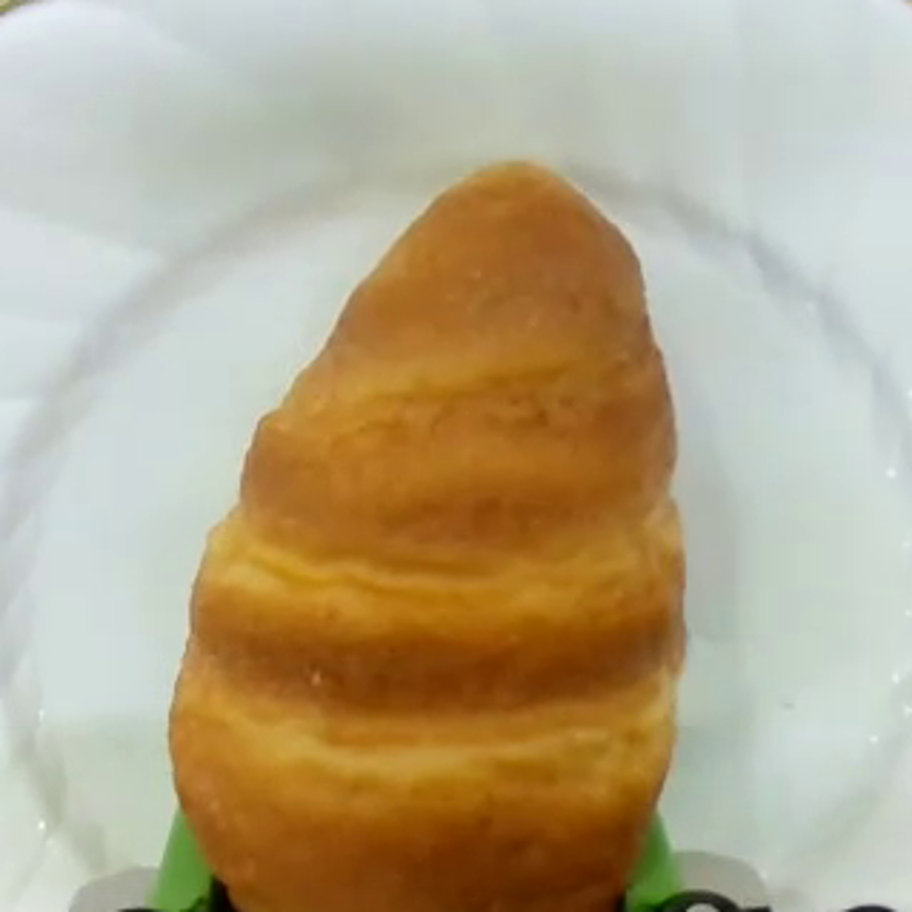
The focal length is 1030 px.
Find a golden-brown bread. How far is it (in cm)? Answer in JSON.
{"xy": [418, 724], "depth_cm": 10.1}
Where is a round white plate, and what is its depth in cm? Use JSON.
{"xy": [90, 253], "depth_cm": 12.5}
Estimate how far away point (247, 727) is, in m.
0.105
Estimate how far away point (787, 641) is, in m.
0.145
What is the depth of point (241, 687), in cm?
10.7
